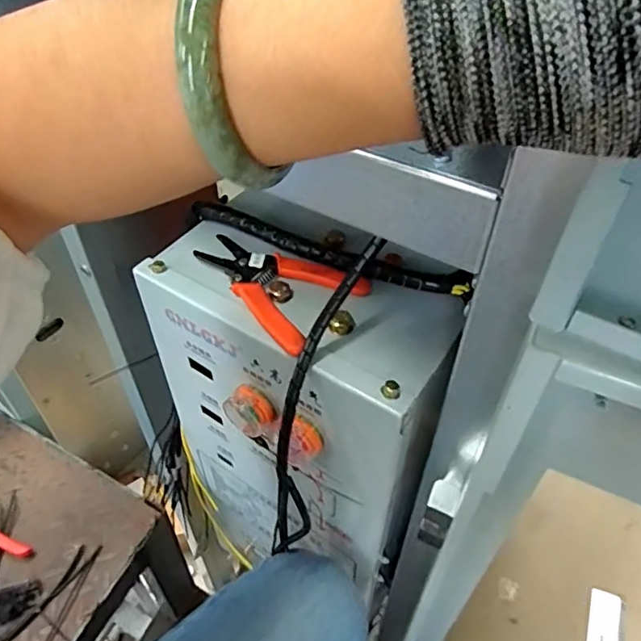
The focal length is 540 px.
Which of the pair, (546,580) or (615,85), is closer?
(615,85)

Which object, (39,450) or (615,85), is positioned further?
(39,450)

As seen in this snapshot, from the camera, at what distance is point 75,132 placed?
170 mm

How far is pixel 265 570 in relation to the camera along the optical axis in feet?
1.754

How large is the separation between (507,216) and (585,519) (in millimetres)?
1732

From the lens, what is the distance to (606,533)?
170.5cm

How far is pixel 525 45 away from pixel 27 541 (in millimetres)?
751

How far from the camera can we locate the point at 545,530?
172.9 cm

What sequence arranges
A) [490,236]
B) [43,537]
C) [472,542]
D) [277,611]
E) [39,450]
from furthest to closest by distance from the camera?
[39,450]
[43,537]
[277,611]
[472,542]
[490,236]

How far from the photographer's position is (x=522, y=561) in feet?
5.586

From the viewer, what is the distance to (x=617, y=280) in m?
0.239

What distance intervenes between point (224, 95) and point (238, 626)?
18.85 inches

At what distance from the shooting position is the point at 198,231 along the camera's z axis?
51.3 cm

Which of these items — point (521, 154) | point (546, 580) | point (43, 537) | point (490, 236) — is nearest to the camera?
point (521, 154)

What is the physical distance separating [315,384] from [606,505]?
1.654 meters

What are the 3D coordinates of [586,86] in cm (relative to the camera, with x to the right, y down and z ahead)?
(5.4, -4.8, 11.1)

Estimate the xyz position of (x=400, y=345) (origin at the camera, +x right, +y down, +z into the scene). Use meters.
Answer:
(0.060, 0.018, 0.423)

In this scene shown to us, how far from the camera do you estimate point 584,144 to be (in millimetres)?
124

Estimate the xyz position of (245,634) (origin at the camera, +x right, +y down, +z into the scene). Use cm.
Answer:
(-6.7, 26.9, 48.3)

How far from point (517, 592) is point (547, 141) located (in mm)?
1790

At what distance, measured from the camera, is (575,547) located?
169.2 cm

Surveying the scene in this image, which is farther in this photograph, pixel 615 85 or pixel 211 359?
pixel 211 359

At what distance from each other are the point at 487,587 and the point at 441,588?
51.25 inches
